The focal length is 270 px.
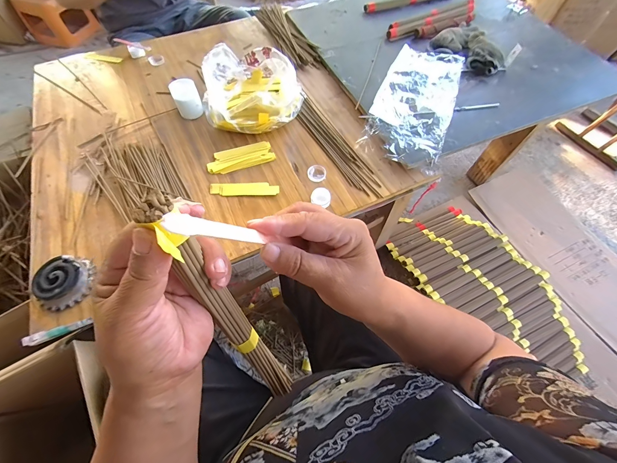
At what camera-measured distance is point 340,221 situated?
7.59 inches

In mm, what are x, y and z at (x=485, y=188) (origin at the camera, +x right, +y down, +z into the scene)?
(658, -162, 1010)

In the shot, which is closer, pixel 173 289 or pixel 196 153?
pixel 173 289

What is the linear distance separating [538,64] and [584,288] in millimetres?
694

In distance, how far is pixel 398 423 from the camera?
0.671 ft

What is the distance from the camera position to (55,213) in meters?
0.504

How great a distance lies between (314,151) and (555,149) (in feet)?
3.971

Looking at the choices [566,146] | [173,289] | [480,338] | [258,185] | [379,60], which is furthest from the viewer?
[566,146]

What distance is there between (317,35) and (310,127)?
14.46 inches

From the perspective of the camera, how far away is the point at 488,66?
679 millimetres

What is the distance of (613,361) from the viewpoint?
2.493 ft

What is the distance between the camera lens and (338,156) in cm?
57.9

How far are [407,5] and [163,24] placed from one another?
844 mm

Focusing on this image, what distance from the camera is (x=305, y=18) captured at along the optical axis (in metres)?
0.857

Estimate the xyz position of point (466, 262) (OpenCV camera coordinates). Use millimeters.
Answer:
(455, 90, 778)

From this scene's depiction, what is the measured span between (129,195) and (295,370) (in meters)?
0.610

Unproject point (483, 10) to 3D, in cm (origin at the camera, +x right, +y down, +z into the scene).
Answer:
(58.9, -74.4, 91.3)

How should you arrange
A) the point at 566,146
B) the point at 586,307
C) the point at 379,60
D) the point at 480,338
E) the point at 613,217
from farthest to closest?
the point at 566,146, the point at 613,217, the point at 586,307, the point at 379,60, the point at 480,338

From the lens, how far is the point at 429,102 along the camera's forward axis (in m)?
0.616

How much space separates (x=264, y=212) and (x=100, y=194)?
1.048ft

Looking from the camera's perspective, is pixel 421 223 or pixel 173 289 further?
pixel 421 223

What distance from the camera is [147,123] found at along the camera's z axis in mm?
619

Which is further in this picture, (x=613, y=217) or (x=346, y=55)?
(x=613, y=217)
